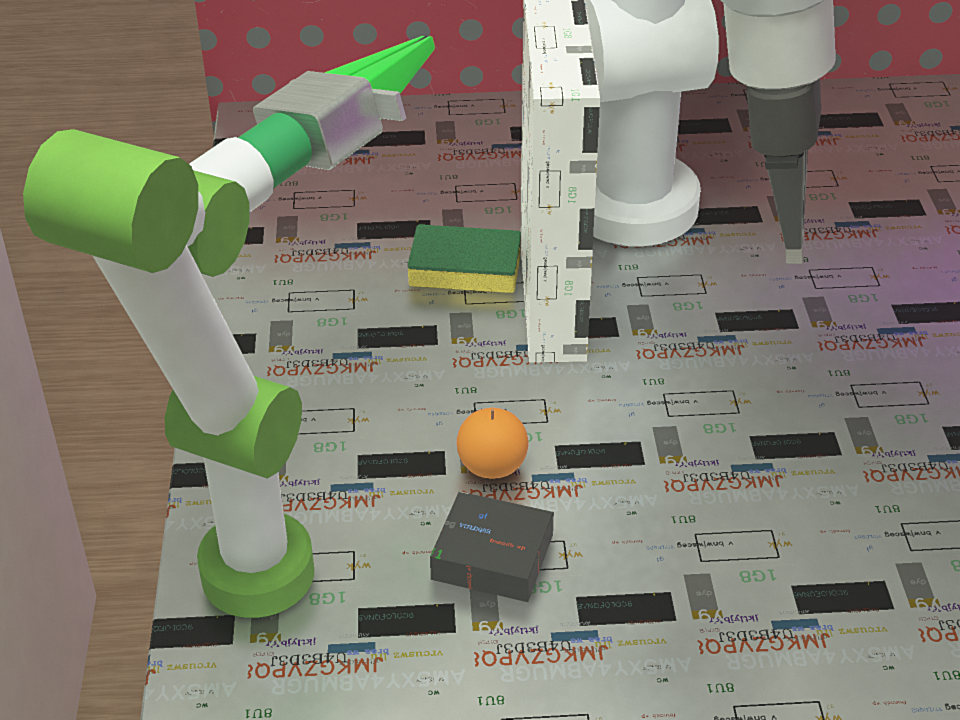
Operator: The sponge at <464, 258> vs the spot at pixel <461, 543>, which is nearer the lens? Answer in a sentence.
Robot: I'd say the spot at pixel <461, 543>.
Operator: Find the distance between the box at <492, 546> and the camera. Give it in feet. Tell me briefly.
Robot: Around 4.0 ft.
Operator: Check the photo: how much farther is the spot at pixel <600, 184> than the spot at pixel <957, 584>, in feet? Tell me briefly.
Robot: By about 1.1 ft.
